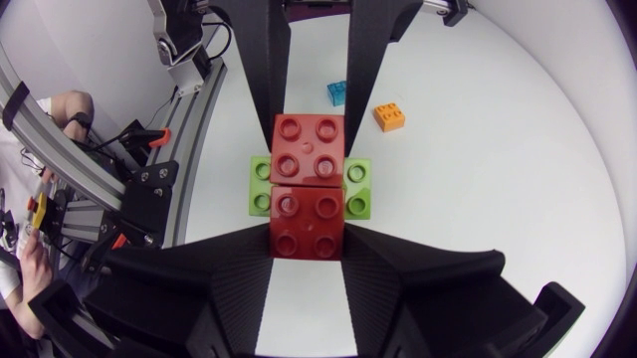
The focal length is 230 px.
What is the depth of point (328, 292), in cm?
19.6
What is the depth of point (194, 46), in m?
0.335
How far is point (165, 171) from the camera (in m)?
0.251
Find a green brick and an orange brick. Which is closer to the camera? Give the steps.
Green brick: pixel (356, 170), depth ≈ 10.5 cm
Orange brick: pixel (388, 114), depth ≈ 27.5 cm
Comparison: 10.5 < 27.5
Closer to the camera: green brick
